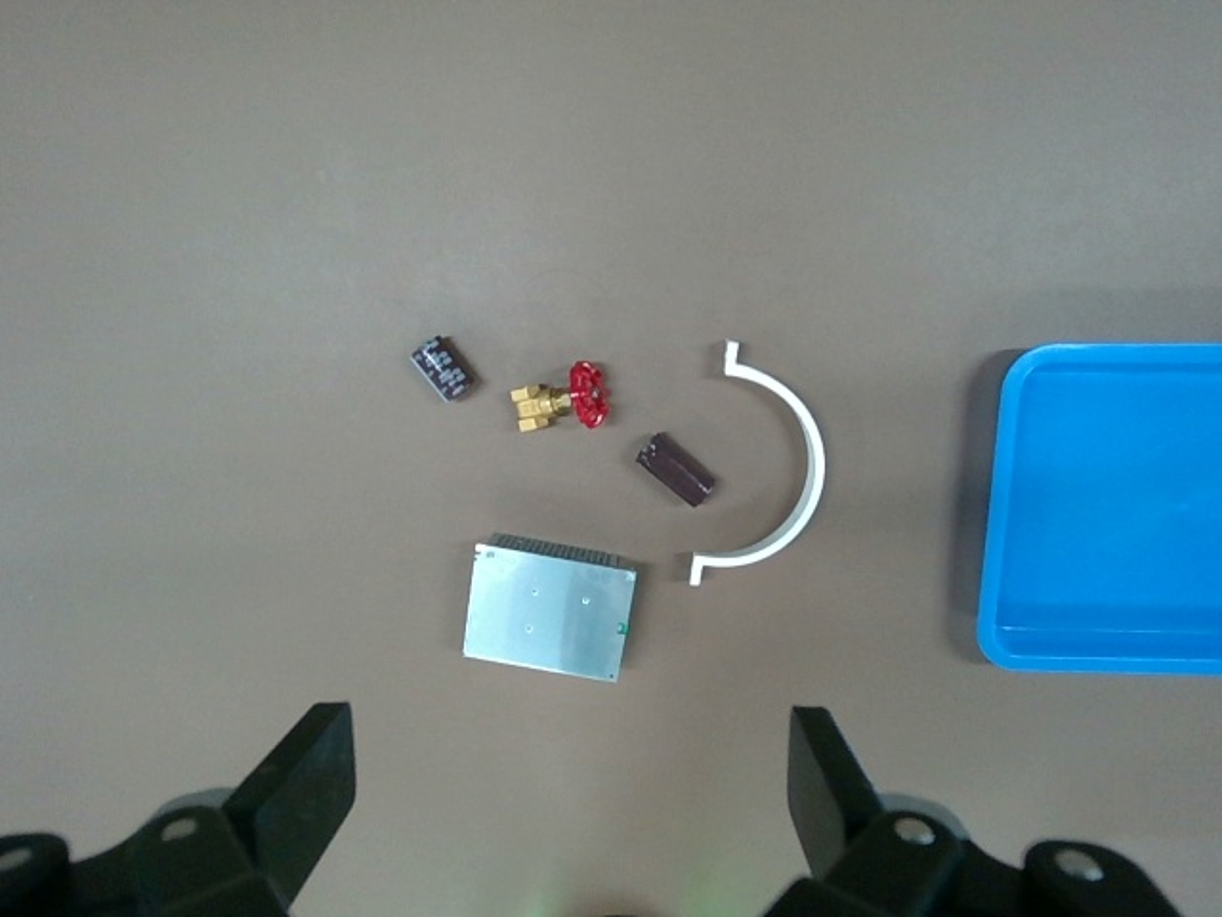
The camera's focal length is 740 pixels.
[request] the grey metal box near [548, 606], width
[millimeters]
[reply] 131 mm
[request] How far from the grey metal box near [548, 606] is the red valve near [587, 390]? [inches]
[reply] 7.0 in
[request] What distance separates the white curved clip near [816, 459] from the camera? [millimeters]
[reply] 578 mm
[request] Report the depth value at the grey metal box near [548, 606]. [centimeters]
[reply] 59.6 cm
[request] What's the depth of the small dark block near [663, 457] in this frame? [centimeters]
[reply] 58.3 cm
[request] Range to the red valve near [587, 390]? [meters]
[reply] 0.557 m
